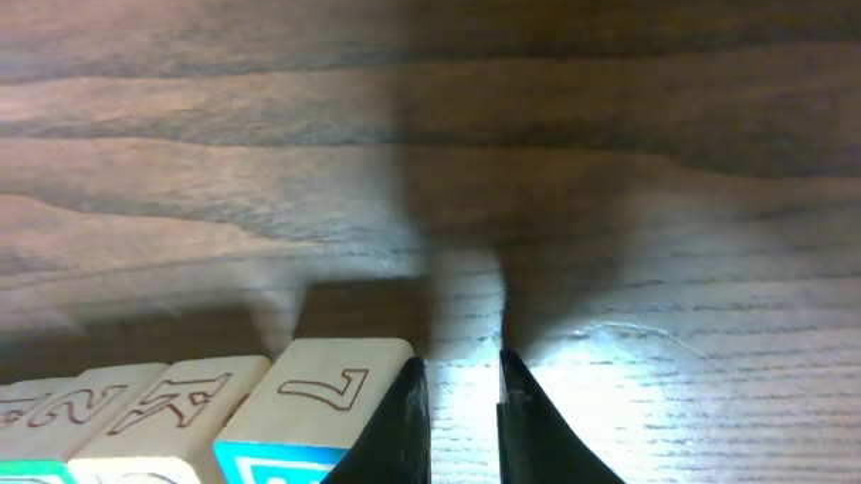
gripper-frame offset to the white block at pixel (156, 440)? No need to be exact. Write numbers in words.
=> Left: fifty-seven millimetres / down: four millimetres / back: eight millimetres.
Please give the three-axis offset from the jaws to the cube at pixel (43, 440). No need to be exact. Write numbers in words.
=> Left: eighty-eight millimetres / down: twelve millimetres / back: two millimetres.
